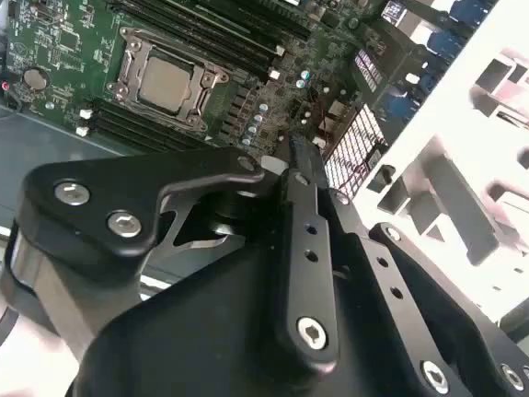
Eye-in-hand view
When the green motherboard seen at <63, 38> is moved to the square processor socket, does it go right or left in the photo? right
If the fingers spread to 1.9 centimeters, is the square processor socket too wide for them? Yes.
